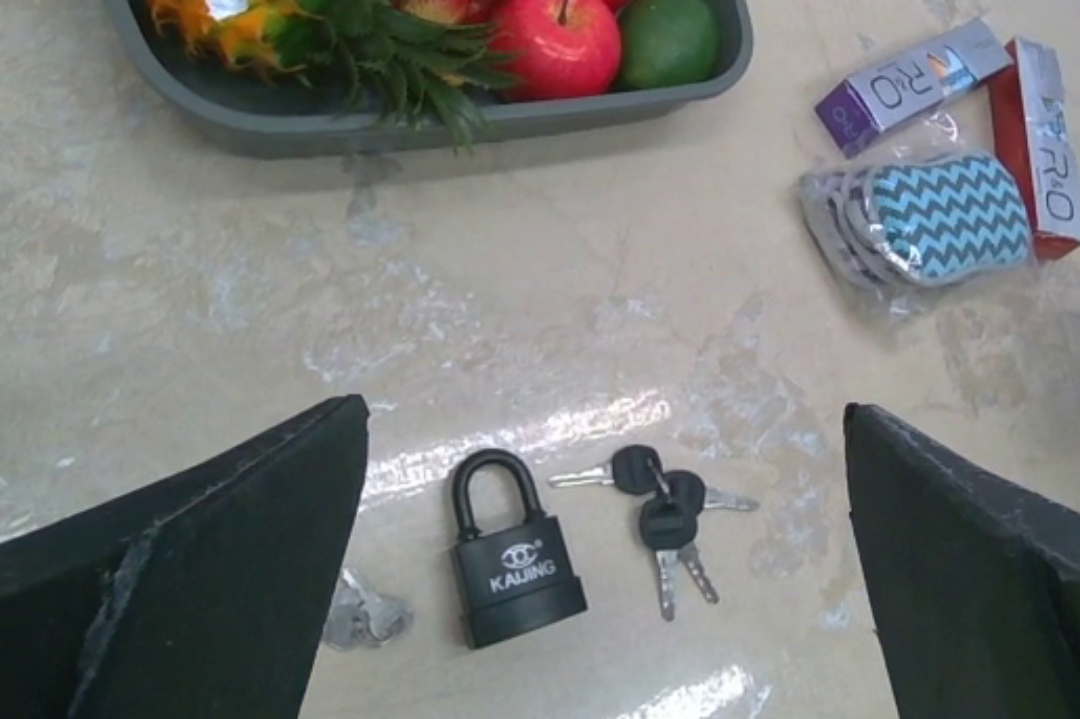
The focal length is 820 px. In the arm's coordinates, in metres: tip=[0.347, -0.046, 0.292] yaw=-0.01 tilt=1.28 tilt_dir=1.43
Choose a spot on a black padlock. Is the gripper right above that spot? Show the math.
Black padlock: pixel (519, 585)
Spot straight below the gripper: (388, 556)
Error right in the image ~ 0.057 m
Error up in the image ~ -0.012 m
Image right, in the arm's axes = (cos(yaw), sin(yaw)) = (cos(-0.01), sin(-0.01)) = (1.000, -0.010)
Image up, in the arm's axes = (-sin(yaw), cos(yaw)) = (0.010, 1.000)
Move = error right * image right + error up * image up = 0.057 * (1.000, -0.010) + (-0.012) * (0.010, 1.000) = (0.057, -0.013) m
Target = tip + move = (0.347, -0.046) + (0.057, -0.013) = (0.404, -0.059) m
Distance to move = sqrt(0.057**2 + (-0.013)**2) = 0.058 m
Lined up (within 0.02 m)? 0.058 >= 0.02, so no
